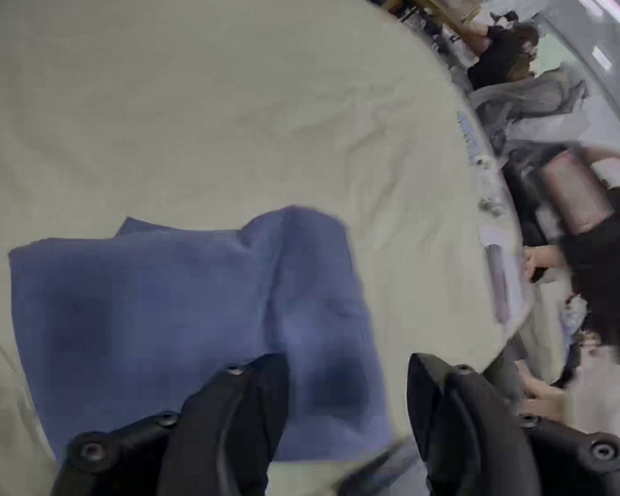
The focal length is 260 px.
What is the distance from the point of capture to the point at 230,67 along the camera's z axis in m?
0.237

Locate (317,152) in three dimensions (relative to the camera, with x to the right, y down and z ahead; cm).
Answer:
(0.6, -10.4, 27.1)

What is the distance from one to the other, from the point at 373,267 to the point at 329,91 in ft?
0.809

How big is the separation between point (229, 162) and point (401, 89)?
0.442m

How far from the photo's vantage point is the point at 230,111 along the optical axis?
0.224 m

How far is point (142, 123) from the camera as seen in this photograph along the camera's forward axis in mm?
175

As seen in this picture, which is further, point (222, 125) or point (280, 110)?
point (280, 110)

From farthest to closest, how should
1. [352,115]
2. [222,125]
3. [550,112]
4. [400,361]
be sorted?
[550,112] → [352,115] → [400,361] → [222,125]

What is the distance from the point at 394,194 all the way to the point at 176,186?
0.263 meters

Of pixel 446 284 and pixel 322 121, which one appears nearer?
pixel 322 121

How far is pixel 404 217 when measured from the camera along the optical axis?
32.7 cm

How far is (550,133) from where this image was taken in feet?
3.422

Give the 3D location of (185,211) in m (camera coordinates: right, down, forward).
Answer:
(-0.094, -0.027, 0.181)

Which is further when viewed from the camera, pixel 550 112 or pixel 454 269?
pixel 550 112

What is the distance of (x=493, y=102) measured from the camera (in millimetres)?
924

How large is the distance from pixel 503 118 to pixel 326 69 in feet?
3.948

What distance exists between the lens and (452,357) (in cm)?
31.3

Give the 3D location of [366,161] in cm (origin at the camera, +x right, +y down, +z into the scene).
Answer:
(7.1, -11.1, 31.5)

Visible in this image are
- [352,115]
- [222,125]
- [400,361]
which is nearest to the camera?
[222,125]

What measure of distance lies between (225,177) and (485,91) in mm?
1399

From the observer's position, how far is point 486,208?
21.01 inches

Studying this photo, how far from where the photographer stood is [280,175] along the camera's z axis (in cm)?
23.8

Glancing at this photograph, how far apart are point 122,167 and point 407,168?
36.4 centimetres
